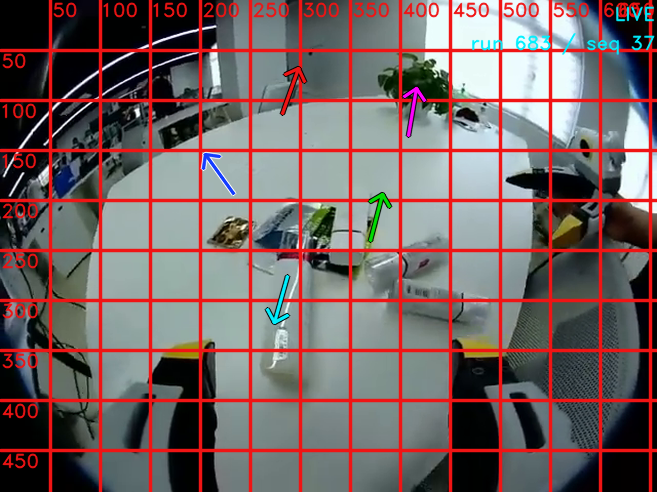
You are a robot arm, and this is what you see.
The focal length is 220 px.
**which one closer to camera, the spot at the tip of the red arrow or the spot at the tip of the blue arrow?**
The spot at the tip of the blue arrow.

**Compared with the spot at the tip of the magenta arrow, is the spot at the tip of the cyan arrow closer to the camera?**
Yes.

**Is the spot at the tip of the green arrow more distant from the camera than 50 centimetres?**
No.

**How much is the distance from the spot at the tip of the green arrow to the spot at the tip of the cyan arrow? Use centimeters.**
Around 29.6 centimetres.

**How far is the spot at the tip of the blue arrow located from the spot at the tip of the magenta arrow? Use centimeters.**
Around 86.4 centimetres.

